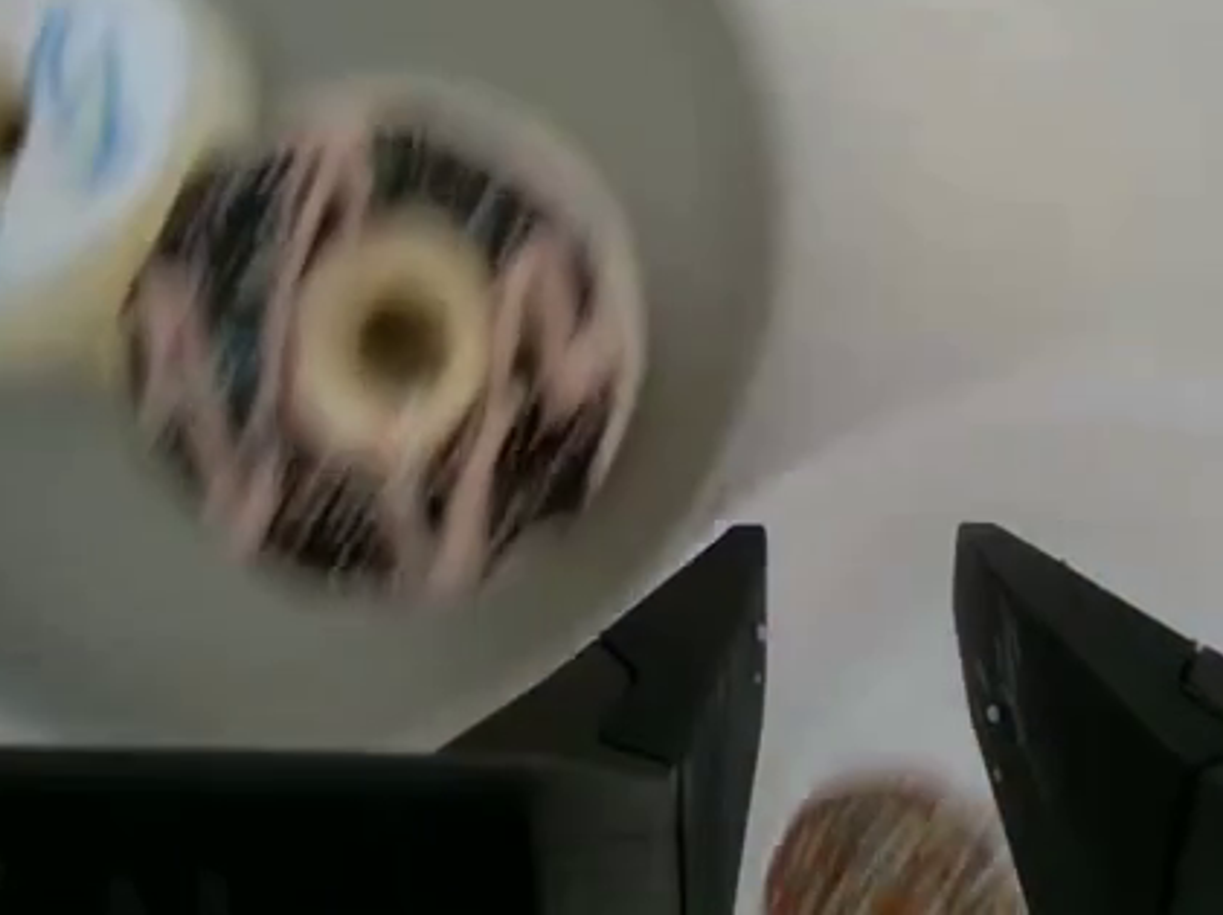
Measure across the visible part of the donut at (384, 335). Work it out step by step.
Physical size ≈ 6.8 cm
Opposite edges: (252, 150), (531, 521)
Size in the image = sqrt((531 - 252)^2 + (521 - 150)^2) = 464 px
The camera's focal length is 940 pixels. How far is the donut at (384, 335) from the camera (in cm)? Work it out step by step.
Distance from the camera = focal length * physical size / size in the image = 940 * 6.8 / 464 = 13.8 cm
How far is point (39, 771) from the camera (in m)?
0.034
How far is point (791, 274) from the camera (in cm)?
18.0
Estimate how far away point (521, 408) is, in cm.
14.2
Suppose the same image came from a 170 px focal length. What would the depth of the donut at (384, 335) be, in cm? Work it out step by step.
Distance from the camera = focal length * physical size / size in the image = 170 * 6.8 / 464 = 2.5 cm
